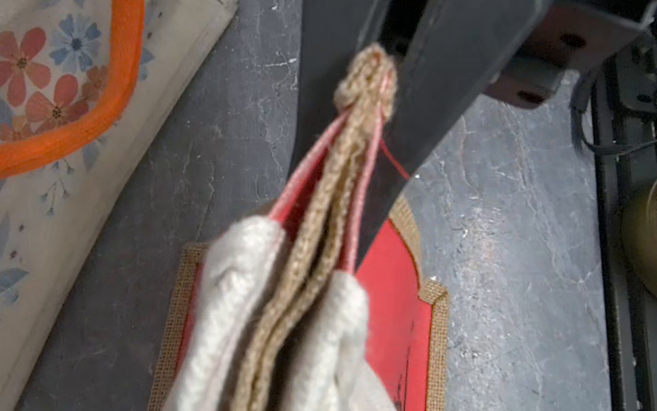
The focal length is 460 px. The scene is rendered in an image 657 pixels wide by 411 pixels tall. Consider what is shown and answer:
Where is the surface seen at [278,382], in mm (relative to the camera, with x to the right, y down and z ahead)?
(-10, 31, 86)

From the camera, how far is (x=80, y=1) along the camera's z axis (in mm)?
250

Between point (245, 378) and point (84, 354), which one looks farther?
point (84, 354)

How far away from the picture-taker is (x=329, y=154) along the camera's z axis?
9.6cm

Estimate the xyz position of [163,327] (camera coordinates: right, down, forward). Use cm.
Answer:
(-11.0, 7.5, 29.0)

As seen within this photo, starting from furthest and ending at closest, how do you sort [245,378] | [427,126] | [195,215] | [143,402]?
1. [195,215]
2. [143,402]
3. [427,126]
4. [245,378]

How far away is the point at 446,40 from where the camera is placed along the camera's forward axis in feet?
0.329

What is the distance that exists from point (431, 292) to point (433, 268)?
0.059 ft

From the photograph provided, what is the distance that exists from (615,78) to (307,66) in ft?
1.145

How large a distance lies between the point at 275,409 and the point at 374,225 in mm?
45

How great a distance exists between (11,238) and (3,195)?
31 mm

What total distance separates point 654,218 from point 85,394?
14.65 inches

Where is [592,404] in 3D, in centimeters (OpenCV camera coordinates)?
(16.3, 11.7, 30.9)

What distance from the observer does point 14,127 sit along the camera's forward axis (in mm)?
242

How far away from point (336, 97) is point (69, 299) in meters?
0.271

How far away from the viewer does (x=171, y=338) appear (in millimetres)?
287

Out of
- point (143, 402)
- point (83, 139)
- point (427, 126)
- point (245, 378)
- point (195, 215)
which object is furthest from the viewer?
point (195, 215)

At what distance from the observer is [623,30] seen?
0.119 metres

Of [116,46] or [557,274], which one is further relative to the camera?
[557,274]

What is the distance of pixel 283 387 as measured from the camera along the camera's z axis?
8.4 cm

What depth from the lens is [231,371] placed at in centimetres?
8.4

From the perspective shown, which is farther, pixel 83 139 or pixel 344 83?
pixel 83 139

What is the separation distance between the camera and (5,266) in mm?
257
